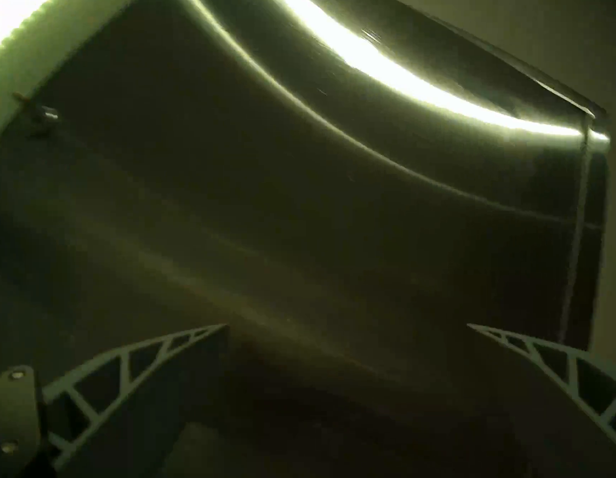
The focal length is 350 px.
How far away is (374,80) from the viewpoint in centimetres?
27.2

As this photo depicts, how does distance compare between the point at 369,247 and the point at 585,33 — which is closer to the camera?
the point at 369,247

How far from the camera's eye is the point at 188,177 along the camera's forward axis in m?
0.23

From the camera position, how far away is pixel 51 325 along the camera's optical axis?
0.20m

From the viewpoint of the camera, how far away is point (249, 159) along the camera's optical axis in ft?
0.78

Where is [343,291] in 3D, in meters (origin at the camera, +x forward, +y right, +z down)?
(0.213, 0.021, 0.032)

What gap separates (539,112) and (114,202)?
13.73 inches

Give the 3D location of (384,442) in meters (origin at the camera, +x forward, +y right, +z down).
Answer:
(0.185, 0.041, 0.115)

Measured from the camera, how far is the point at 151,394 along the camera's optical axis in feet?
0.25

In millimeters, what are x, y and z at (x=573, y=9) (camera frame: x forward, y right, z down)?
(357, 338, -301)

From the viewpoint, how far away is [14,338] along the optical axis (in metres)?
0.19

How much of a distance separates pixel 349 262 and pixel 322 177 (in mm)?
63

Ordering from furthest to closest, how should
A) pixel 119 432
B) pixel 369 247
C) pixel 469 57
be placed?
1. pixel 469 57
2. pixel 369 247
3. pixel 119 432

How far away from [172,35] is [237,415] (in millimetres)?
286

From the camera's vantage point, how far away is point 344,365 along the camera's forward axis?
199mm

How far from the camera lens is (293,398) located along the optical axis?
0.19 m

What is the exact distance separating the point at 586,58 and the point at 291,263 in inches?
16.04

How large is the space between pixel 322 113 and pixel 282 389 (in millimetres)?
190

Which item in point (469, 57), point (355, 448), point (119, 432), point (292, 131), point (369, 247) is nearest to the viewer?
point (119, 432)

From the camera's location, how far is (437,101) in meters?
0.27

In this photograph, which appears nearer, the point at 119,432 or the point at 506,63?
the point at 119,432

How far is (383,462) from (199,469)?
0.10 meters
